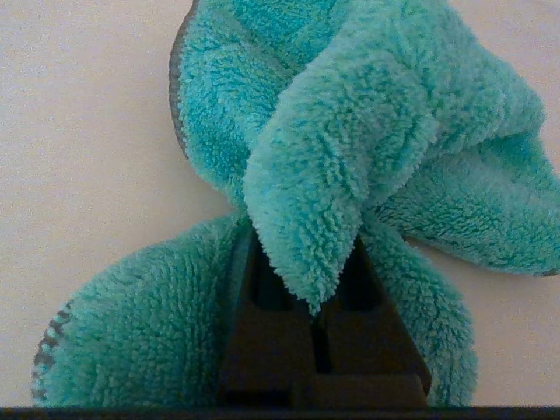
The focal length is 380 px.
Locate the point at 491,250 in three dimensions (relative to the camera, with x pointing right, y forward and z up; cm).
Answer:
(6.8, 12.2, -1.3)

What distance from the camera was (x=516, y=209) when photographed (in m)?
0.119

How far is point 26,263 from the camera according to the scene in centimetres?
11.5

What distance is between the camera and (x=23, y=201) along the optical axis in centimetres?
12.3

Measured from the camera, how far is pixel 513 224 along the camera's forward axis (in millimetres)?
119

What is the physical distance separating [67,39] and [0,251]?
9.0cm

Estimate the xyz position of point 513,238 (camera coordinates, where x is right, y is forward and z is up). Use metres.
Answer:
(0.074, 0.120, -0.009)

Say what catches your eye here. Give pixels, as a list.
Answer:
- cloth (340,134)

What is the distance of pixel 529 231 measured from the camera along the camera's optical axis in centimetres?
11.9

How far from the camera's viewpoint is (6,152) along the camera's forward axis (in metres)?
0.128

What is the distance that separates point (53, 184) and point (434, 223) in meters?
0.127

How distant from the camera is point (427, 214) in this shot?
116 millimetres

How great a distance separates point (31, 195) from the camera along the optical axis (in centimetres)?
12.4
